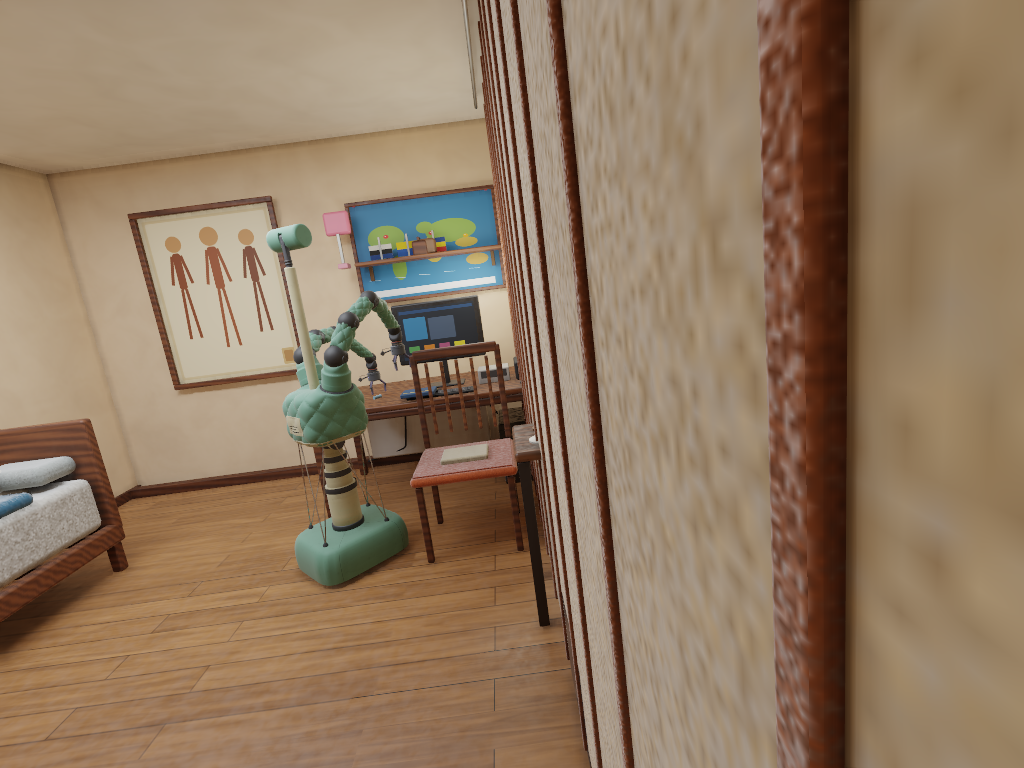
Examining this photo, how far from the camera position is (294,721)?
67.80 inches

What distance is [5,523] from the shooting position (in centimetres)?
235.8

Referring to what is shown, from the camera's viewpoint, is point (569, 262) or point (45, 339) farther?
point (45, 339)

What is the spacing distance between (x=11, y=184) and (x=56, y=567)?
2.910 meters

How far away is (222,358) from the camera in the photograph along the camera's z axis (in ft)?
13.649

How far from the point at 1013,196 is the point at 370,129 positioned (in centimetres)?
437.9

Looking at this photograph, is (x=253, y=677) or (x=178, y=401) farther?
(x=178, y=401)

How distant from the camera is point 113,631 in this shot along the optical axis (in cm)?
238.7

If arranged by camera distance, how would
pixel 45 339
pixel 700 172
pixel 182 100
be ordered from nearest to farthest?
pixel 700 172 → pixel 182 100 → pixel 45 339

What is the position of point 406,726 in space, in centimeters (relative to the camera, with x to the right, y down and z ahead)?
(-35.2, 114.3, 164.3)

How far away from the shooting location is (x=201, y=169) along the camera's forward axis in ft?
12.803

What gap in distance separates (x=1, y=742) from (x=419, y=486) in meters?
1.754

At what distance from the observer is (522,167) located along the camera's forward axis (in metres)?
1.019

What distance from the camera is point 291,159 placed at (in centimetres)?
390.9

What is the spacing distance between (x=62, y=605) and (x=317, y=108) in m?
3.316

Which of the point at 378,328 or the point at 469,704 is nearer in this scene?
the point at 469,704

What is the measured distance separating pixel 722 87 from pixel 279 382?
458.0 cm

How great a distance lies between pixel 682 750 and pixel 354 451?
4.338 m

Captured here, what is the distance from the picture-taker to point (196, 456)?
4.354 meters

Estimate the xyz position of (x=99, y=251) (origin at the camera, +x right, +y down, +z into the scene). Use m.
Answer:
(-3.348, -1.075, 3.997)

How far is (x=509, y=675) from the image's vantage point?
5.908 ft

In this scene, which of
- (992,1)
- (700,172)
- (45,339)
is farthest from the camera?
(45,339)

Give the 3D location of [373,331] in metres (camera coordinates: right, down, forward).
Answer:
(-1.179, -0.447, 4.192)
